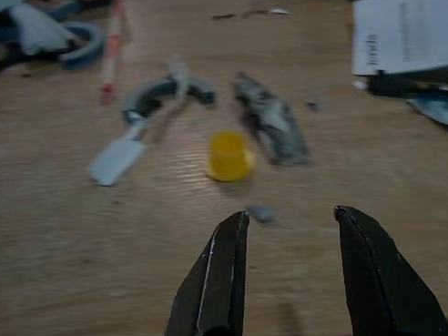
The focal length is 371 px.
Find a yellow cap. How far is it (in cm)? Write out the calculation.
Position in the image: (229, 155)
Opposite edges: (231, 131), (231, 182)
Size in the image = 182 − 131 = 51 px
True size ≈ 3.0 cm
Distance from the camera = focal length × true size / size in the image = 371 × 3.0 / 51 = 21.8 cm
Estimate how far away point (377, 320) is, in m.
0.071
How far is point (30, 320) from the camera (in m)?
0.163
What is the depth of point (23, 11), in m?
0.330
